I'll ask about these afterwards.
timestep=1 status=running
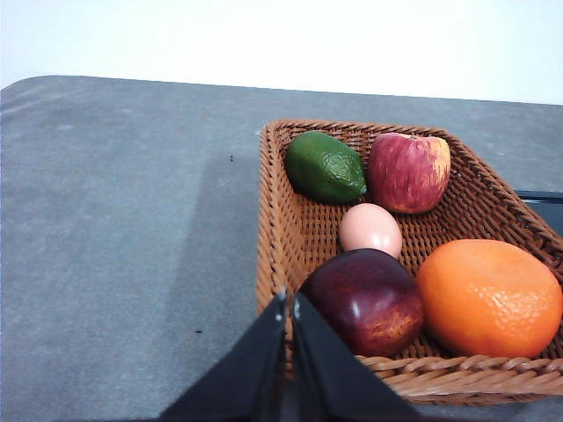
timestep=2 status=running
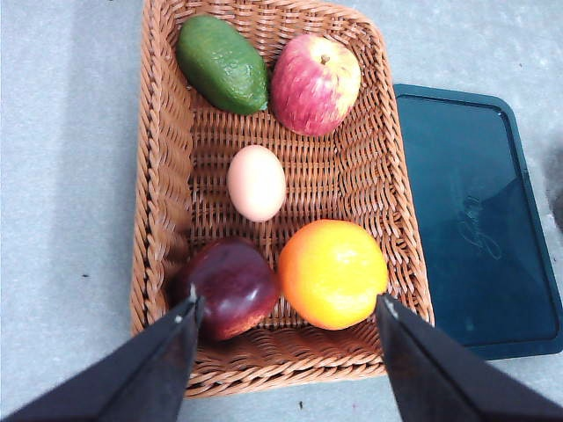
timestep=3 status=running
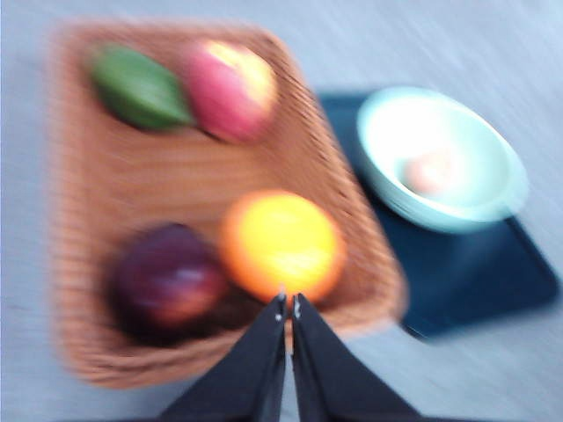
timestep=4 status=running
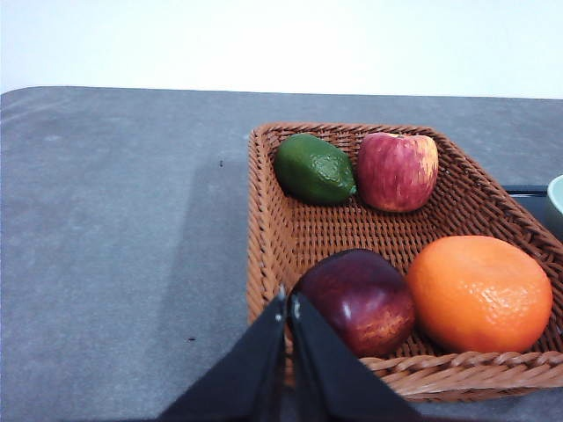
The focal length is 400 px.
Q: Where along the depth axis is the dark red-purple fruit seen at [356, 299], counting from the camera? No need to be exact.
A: Roughly 199 mm.
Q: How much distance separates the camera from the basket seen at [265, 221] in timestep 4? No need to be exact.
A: Roughly 253 mm.
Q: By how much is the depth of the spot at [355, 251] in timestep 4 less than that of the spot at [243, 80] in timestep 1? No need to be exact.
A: 465 mm.
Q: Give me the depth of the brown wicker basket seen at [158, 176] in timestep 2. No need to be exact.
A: Roughly 257 mm.
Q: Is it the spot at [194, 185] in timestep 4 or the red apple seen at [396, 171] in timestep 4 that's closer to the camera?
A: The red apple seen at [396, 171] in timestep 4.
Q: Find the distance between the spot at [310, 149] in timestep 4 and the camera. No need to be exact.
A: Roughly 358 mm.
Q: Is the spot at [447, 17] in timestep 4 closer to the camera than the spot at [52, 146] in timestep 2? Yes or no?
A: No.
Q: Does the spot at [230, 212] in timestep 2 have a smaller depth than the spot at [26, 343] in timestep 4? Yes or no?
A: No.
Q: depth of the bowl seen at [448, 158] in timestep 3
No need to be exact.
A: Roughly 393 mm.
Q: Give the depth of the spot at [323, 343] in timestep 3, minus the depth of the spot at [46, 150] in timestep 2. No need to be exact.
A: -211 mm.
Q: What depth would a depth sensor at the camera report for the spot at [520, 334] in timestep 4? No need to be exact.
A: Roughly 204 mm.
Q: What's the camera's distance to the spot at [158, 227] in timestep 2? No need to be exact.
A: Roughly 247 mm.
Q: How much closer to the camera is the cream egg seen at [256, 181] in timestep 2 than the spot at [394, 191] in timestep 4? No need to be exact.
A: 47 mm.
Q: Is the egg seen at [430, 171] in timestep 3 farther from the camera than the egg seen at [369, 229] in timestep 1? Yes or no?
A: Yes.
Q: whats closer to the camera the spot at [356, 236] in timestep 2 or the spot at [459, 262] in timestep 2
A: The spot at [356, 236] in timestep 2.
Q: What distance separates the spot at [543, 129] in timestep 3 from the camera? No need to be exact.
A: Roughly 499 mm.
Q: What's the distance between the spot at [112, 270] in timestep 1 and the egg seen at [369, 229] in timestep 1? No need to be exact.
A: Roughly 192 mm.
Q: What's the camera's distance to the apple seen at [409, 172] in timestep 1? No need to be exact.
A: Roughly 330 mm.
